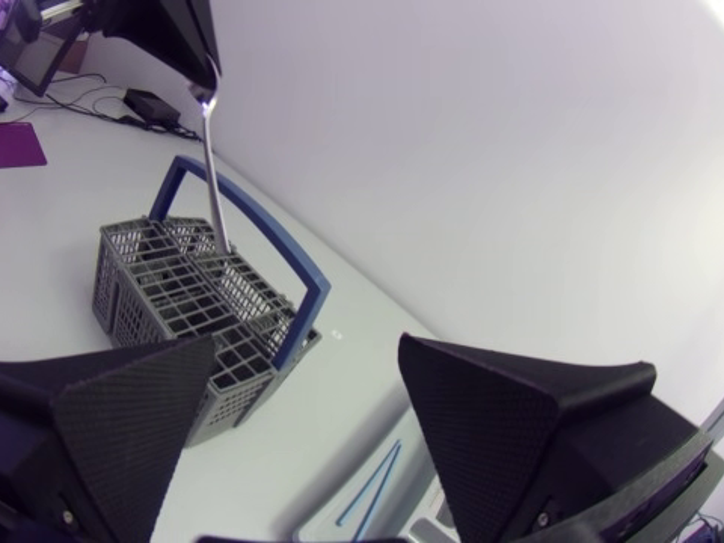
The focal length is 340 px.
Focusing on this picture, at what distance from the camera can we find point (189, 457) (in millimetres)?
266

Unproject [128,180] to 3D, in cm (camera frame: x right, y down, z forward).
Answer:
(-47.1, -18.6, 56.6)

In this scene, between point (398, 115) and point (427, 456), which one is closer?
point (427, 456)

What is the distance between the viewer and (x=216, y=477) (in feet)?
0.878

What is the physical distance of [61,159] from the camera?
1.532ft

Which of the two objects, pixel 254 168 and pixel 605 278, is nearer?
pixel 605 278

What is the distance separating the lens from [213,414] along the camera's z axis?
0.806 ft

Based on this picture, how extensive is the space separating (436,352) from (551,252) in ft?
2.298

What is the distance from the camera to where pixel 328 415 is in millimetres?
423

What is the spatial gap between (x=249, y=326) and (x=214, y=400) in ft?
0.281

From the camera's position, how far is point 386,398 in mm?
515

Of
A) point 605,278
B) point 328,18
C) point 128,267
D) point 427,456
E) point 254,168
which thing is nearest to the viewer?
point 128,267

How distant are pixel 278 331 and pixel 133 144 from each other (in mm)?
734

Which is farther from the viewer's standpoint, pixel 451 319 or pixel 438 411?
pixel 451 319

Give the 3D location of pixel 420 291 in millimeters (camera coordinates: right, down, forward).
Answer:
(137, 48, 799)

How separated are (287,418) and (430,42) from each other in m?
0.793

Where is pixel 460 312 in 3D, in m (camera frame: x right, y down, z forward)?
(0.230, 0.096, 0.770)

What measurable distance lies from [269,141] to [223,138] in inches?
7.11

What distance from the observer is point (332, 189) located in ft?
2.728

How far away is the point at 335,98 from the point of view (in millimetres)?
774

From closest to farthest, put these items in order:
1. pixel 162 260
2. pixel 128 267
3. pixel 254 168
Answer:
pixel 128 267 < pixel 162 260 < pixel 254 168

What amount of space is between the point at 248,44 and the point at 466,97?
26.20 inches

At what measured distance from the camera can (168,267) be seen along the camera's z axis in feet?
0.959
